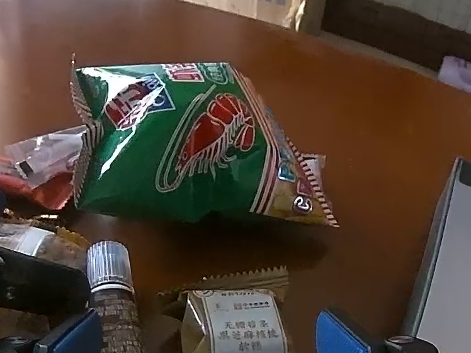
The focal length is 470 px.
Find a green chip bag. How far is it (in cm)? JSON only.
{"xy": [182, 143], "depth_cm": 20.5}
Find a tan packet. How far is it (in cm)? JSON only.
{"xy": [234, 338], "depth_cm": 16.6}
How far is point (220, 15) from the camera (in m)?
0.509
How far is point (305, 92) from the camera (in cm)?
37.9
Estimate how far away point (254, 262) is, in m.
0.233
